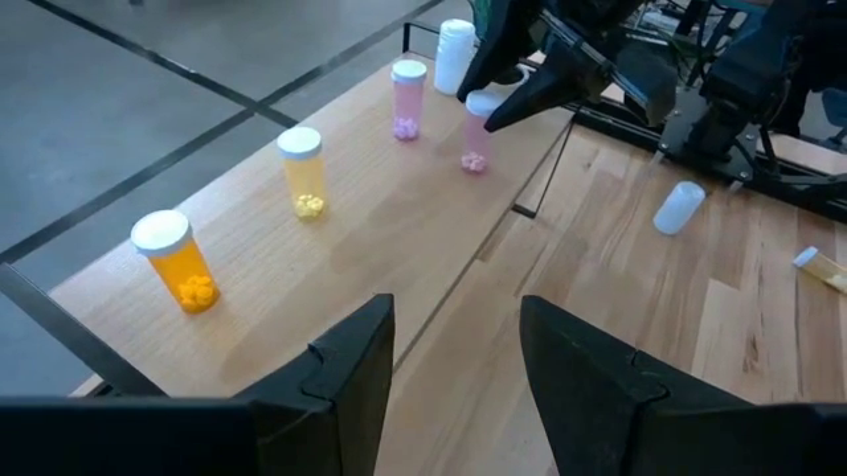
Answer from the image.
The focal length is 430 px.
Going 51 centimeters along the direction the fingers point: short of the upright pink bottle located at [475, 131] still? nope
Tell me whether the jaws would still fall short of the orange bottle located at [176, 259] once pushed 7 centimeters along their axis. yep
Left of the end effector or right of it, where's the yellow bottle located at [302, 173]? left
Estimate the sideways and vertical offset of the upright pink bottle located at [475, 131] from the gripper's line of sight. right: 2.9 centimeters; up: 2.0 centimeters
The white bottle located at [457, 54] — how far ahead of the fingertips along the approach axis? 33.4 centimeters
How far forward, along the gripper's axis, is the yellow bottle located at [302, 173] from the tips of the jaws? 17.3 centimeters
what's the side-to-side gap from the fingers to the orange bottle located at [176, 259] left: 13.5 centimeters
